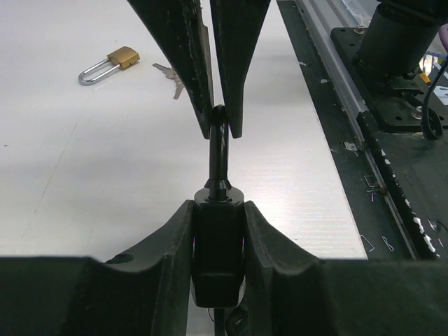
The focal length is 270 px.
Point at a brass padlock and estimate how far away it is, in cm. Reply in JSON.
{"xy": [124, 56], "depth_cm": 32.2}
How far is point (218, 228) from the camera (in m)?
0.118
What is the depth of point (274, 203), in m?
0.208
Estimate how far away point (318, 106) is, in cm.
30.9
